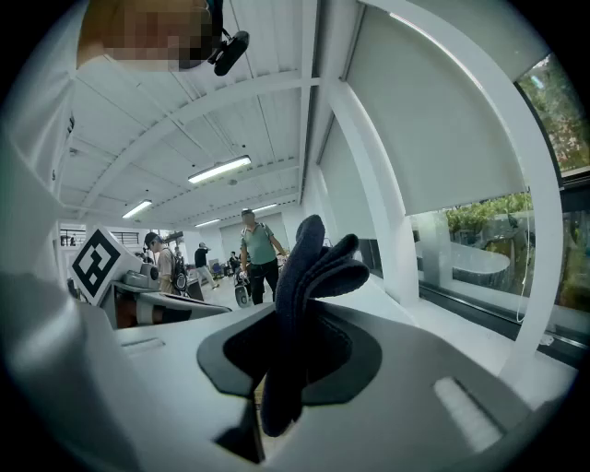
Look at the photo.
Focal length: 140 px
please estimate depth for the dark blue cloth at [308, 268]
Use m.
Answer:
0.094
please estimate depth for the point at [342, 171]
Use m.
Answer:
1.753
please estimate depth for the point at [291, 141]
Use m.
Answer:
2.355
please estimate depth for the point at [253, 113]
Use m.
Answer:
1.537
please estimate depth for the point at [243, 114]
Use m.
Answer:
1.508
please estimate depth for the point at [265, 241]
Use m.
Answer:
2.002
